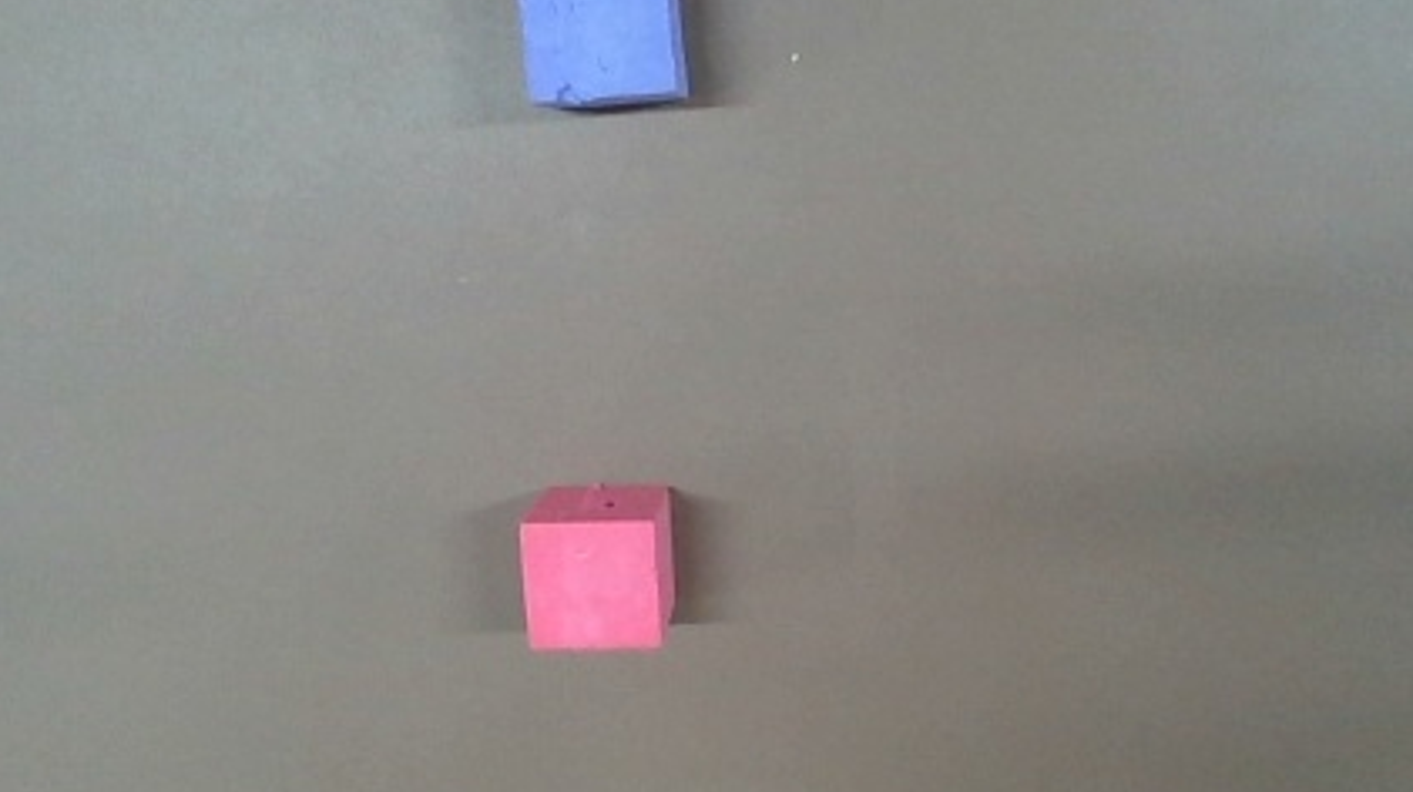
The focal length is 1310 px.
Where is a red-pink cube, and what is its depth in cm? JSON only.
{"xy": [595, 545], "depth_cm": 57.4}
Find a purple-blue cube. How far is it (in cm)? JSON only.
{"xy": [602, 8], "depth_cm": 52.6}
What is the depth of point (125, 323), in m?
0.620
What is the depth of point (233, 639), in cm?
65.2
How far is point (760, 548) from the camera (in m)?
0.632
